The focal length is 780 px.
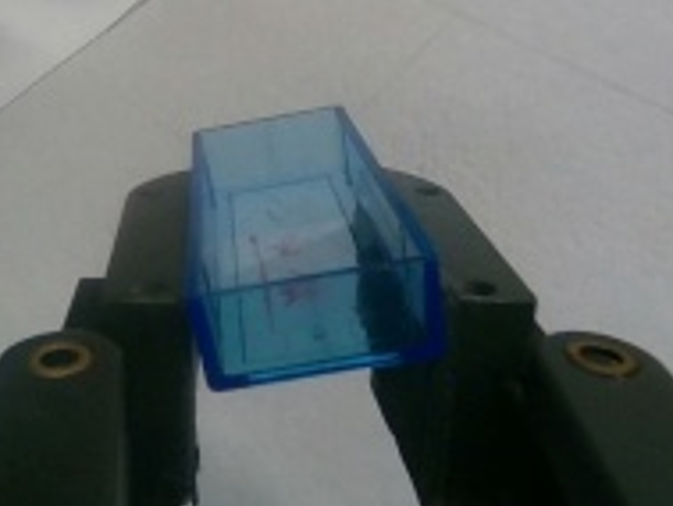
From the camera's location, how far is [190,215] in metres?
0.093

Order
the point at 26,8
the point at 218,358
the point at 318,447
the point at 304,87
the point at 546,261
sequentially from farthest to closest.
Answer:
1. the point at 26,8
2. the point at 304,87
3. the point at 546,261
4. the point at 318,447
5. the point at 218,358

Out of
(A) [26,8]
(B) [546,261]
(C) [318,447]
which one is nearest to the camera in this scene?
(C) [318,447]

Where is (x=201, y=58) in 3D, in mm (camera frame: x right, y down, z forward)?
(-44, -63, 245)

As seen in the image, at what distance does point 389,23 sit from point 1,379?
20.9 cm

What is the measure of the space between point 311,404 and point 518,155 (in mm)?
92

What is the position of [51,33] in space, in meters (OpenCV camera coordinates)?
(-0.098, -0.075, 0.251)

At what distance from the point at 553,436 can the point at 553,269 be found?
0.141 m

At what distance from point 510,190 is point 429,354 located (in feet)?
0.484

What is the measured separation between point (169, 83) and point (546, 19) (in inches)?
4.74

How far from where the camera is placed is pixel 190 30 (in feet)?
0.825

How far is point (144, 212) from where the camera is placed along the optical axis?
3.87 inches

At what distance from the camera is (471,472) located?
8.3 centimetres

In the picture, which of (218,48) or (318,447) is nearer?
(318,447)

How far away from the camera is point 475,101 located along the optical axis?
234 millimetres

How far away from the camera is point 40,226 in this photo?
8.41 inches

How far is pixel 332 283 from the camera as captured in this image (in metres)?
0.079

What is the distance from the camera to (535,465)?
3.00 inches

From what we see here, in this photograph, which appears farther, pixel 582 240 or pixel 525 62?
pixel 525 62

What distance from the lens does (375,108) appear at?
0.234m

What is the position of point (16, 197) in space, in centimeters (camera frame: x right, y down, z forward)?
(-9.5, -1.6, 21.9)
